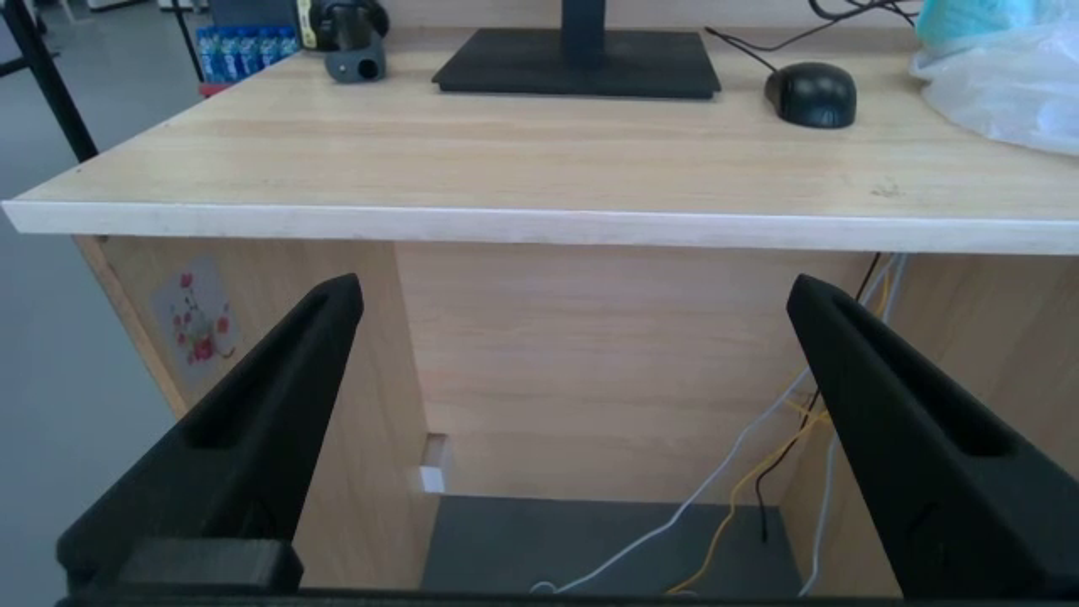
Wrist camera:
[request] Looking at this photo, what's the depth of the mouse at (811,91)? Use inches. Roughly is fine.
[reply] Approximately 15 in
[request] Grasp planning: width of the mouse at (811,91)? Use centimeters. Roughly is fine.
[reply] Approximately 6 cm
